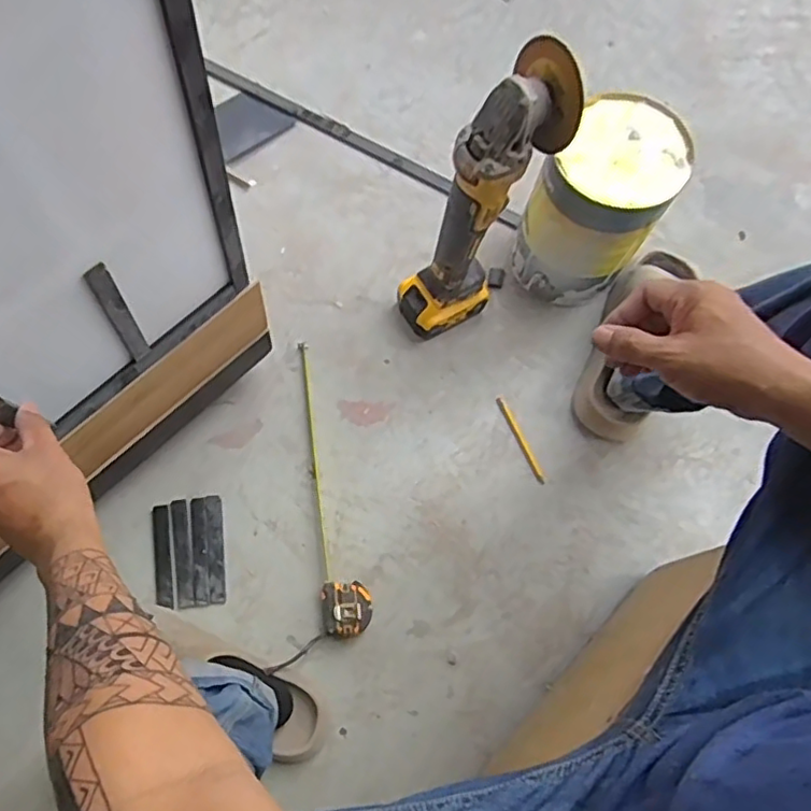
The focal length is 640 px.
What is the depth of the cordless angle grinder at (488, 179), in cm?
76.7
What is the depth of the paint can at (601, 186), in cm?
84.8
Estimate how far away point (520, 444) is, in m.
0.88
